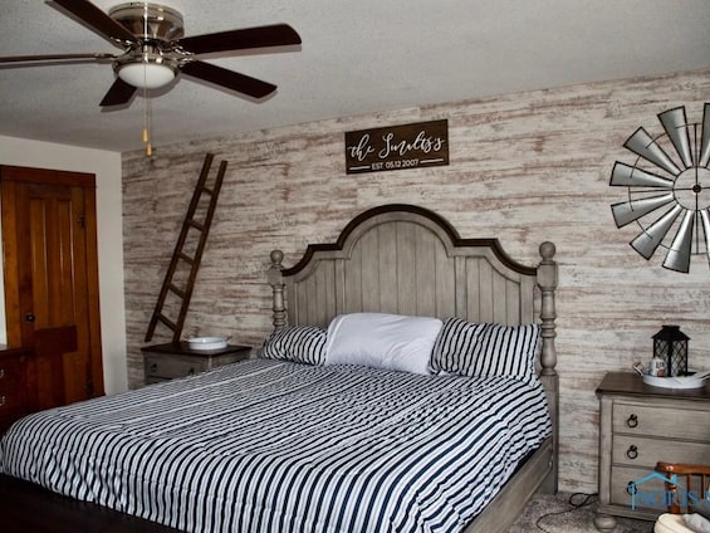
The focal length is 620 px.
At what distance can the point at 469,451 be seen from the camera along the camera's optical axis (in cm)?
235

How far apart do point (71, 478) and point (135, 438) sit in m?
0.34

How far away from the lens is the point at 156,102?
12.3ft

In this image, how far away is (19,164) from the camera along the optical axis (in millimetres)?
4720

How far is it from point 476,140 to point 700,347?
172 cm

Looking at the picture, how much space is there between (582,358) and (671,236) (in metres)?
0.83

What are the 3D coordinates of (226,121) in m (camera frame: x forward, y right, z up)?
(4.33, -0.89, 1.01)

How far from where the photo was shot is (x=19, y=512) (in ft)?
7.88

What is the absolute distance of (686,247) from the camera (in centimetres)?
328

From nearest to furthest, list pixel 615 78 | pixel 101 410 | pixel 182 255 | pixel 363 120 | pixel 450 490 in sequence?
pixel 450 490, pixel 101 410, pixel 615 78, pixel 363 120, pixel 182 255

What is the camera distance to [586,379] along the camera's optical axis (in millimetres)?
3563

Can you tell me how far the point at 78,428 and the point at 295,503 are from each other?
113 cm

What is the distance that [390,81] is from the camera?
11.1 ft

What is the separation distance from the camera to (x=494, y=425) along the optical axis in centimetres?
265

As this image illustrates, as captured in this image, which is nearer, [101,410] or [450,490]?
[450,490]

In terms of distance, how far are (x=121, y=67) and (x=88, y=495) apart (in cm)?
163

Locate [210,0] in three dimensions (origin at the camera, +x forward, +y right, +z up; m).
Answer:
(2.25, -0.52, 0.96)

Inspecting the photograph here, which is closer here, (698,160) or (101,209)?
(698,160)

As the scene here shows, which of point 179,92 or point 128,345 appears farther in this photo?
point 128,345

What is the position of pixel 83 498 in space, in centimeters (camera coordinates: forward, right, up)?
(245, -106, -91)

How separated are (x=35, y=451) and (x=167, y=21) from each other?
1821 millimetres

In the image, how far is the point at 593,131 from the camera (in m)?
3.49

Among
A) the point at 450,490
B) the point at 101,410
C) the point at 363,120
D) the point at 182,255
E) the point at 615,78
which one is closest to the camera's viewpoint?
the point at 450,490
